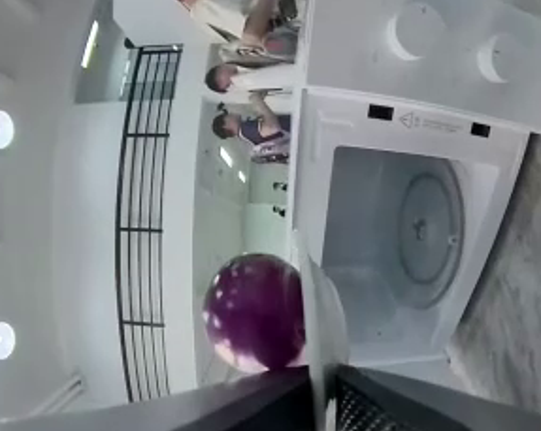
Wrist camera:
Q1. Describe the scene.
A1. The view is turned sideways, with an open white microwave on the right and a shiny purple round object near the gripper at the bottom. Behind them is a bright, white-walled indoor space with a black railing, ceiling lights and a few people.

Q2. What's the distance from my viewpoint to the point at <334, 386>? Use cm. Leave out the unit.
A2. 9

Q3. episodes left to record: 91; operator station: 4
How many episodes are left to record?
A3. There are 91 episodes left to record.

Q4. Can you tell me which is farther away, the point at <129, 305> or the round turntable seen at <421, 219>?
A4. point at <129, 305>

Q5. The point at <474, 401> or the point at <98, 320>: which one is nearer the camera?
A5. point at <474, 401>

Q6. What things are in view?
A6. An open microwave, a purple round object, a black railing, some people, ceiling lights and parts of a gripper are in view.

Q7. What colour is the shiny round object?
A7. Dark purple

